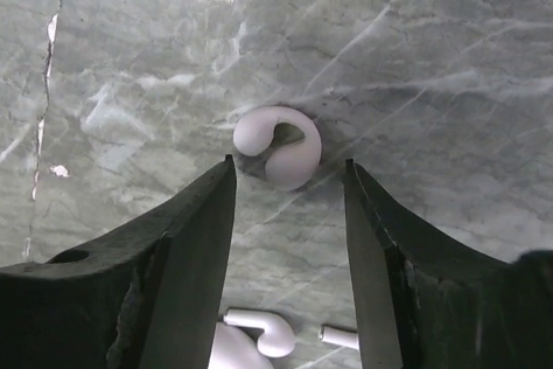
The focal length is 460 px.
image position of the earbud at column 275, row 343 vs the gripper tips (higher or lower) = lower
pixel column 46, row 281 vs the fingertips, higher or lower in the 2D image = lower
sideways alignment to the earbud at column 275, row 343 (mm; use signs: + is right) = -6
